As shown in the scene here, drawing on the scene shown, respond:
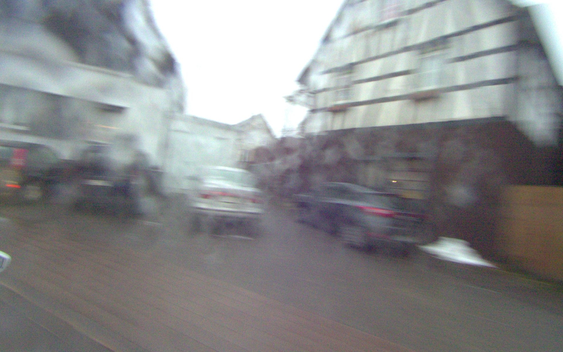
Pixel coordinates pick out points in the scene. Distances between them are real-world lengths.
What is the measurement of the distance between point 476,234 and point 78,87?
534 inches

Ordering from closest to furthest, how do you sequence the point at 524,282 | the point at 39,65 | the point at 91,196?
the point at 524,282, the point at 91,196, the point at 39,65

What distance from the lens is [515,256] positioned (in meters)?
6.44

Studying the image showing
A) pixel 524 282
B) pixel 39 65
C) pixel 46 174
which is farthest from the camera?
pixel 39 65

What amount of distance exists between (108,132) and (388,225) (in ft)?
34.7

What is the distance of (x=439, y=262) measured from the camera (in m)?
6.66

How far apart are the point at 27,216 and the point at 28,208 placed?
33.5 inches

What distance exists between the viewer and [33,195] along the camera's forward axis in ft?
21.9

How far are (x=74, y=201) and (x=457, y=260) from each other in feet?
29.4

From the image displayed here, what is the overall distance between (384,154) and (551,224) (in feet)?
14.1

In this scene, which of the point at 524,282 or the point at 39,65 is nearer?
the point at 524,282

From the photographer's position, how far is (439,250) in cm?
731

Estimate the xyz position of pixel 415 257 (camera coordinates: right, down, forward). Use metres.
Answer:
(3.04, 1.61, 6.63)

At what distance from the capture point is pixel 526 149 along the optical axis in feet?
24.0

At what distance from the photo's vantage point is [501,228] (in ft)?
22.0

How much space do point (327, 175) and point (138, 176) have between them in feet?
21.5

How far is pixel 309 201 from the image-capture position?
28.7 feet

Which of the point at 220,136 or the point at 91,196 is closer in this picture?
the point at 91,196

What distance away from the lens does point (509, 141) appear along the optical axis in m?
6.70

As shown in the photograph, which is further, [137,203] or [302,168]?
[302,168]

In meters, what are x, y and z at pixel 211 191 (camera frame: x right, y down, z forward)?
(-1.58, 0.15, 6.43)

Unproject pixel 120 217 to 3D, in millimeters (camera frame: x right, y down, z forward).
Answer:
(-3940, 793, 7023)

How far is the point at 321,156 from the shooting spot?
11.3m
